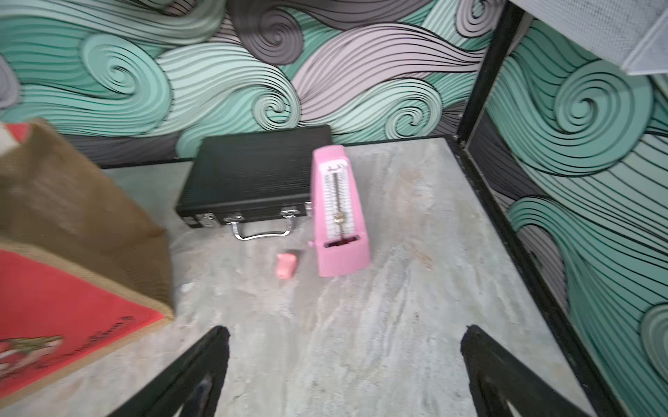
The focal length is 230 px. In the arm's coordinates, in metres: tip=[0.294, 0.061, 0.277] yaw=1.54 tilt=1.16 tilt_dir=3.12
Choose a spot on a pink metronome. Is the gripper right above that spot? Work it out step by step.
Pink metronome: pixel (339, 216)
Where the gripper would land: (343, 394)
Offset right in the picture ≈ -0.005 m
Offset up in the picture ≈ 0.188 m
Picture right, in the arm's axes = (cos(yaw), sin(yaw)) = (cos(1.54), sin(1.54)) = (0.031, 1.000)
Picture up, in the arm's axes = (-sin(yaw), cos(yaw)) = (-1.000, 0.031)
Move = offset right * picture right + offset up * picture up = -0.005 * (0.031, 1.000) + 0.188 * (-1.000, 0.031) = (-0.188, 0.001) m
Goal = tip + move = (0.294, 0.061) + (-0.188, 0.001) = (0.106, 0.062) m
Distance to move = sqrt((-0.188)^2 + 0.001^2) = 0.188 m
Lined up (within 0.02 m)? 0.188 >= 0.02, so no
